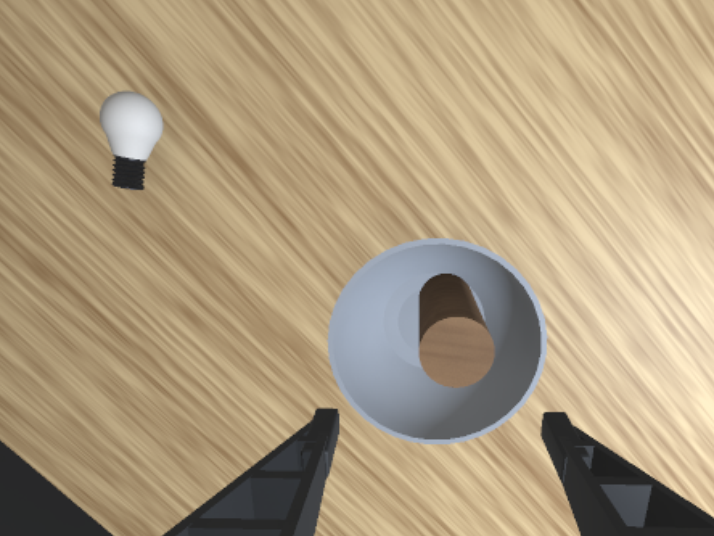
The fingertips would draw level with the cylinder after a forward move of 0.061m.
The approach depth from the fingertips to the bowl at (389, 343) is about 0.149m.
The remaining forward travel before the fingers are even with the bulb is 0.137m.
